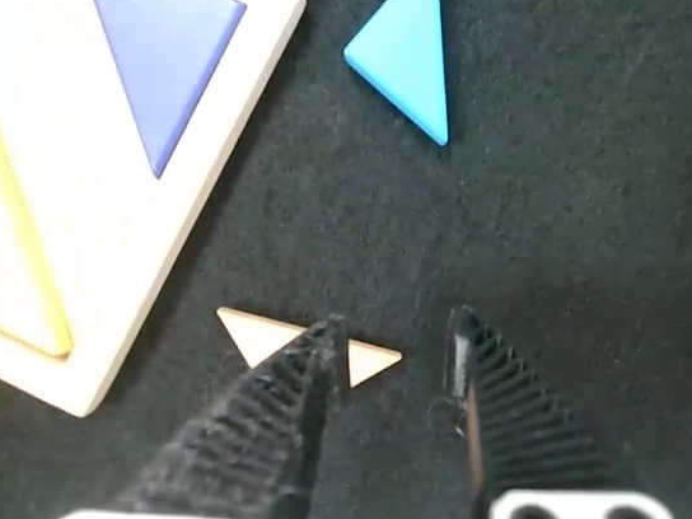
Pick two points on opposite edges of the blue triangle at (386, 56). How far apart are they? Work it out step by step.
True span ≈ 2.4 cm
Endpoints: (346, 59), (442, 53)
Span in the image = √((442 − 346)² + (59 − 53)²) = 96 px
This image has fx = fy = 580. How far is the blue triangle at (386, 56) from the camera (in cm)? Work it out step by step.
Distance from the camera = focal length × true span / span in the image = 580 × 2.4 / 96 = 14.5 cm
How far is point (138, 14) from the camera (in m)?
0.141
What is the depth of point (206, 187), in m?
0.147
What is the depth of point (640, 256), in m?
0.158
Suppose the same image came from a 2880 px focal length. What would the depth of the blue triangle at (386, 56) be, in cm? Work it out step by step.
Distance from the camera = focal length × true span / span in the image = 2880 × 2.4 / 96 = 72.0 cm
